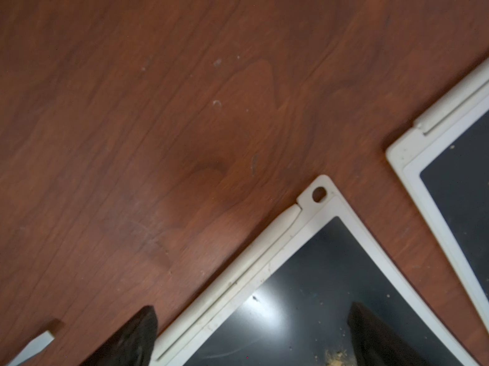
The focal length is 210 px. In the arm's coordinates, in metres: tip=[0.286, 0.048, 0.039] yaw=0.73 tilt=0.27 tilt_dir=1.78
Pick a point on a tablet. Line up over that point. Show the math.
Tablet: at (475, 160)
Where the gripper would land: (248, 274)
Offset right in the picture ≈ 0.132 m
Offset up in the picture ≈ 0.059 m
Picture right, in the arm's axes = (cos(yaw), sin(yaw)) = (cos(0.73), sin(0.73)) = (0.745, 0.667)
Picture up, in the arm's axes = (-sin(yaw), cos(yaw)) = (-0.667, 0.745)
Move = offset right × picture right + offset up × picture up = 0.132 × (0.745, 0.667) + 0.059 × (-0.667, 0.745) = (0.059, 0.132) m
Target = tip + move = (0.286, 0.048) + (0.059, 0.132) = (0.345, 0.180) m
Distance to move = √(0.059² + 0.132²) = 0.145 m
Already lined up (within 0.02 m)? 0.145 ≥ 0.02, so no
